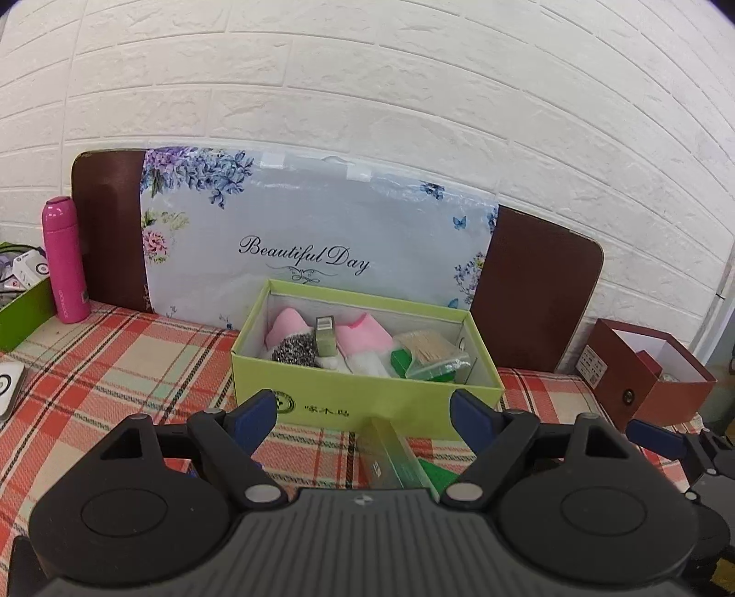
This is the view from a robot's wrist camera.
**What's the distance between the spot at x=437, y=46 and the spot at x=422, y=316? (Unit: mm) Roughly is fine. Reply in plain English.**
Measured in 3D, the distance from the spot at x=437, y=46 to the spot at x=422, y=316 is 368 mm.

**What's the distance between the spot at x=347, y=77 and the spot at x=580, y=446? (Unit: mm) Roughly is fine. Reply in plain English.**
Measured in 3D, the distance from the spot at x=347, y=77 to the spot at x=580, y=446 is 435 mm.

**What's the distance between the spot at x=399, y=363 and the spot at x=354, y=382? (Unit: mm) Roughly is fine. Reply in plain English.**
Measured in 3D, the distance from the spot at x=399, y=363 to the spot at x=354, y=382 is 103 mm.

